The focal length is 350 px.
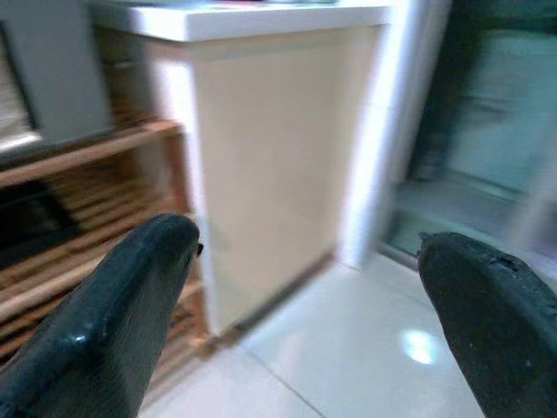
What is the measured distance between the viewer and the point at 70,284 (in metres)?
0.53

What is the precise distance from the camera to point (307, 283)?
105.3 centimetres

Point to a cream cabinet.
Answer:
(269,131)

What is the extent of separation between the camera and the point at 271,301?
39.39 inches

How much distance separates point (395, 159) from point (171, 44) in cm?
64.6

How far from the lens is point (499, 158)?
0.89m

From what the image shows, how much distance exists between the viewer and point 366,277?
3.505ft

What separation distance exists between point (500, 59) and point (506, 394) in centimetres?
98.0

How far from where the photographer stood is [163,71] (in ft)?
1.71

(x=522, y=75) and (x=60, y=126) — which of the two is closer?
(x=60, y=126)

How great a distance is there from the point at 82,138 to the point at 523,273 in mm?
499

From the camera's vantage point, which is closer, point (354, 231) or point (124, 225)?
point (124, 225)

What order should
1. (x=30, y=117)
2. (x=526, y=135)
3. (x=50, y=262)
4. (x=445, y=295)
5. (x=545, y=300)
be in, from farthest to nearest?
(x=526, y=135) > (x=50, y=262) > (x=30, y=117) > (x=445, y=295) > (x=545, y=300)

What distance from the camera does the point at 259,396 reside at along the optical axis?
2.610ft

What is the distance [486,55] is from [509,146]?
229mm

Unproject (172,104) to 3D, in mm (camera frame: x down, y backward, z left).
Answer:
(-154, -541, 156)

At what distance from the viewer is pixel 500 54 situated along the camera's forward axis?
82.4 cm

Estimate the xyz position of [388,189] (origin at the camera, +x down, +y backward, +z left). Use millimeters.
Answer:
(-45, -985, -320)
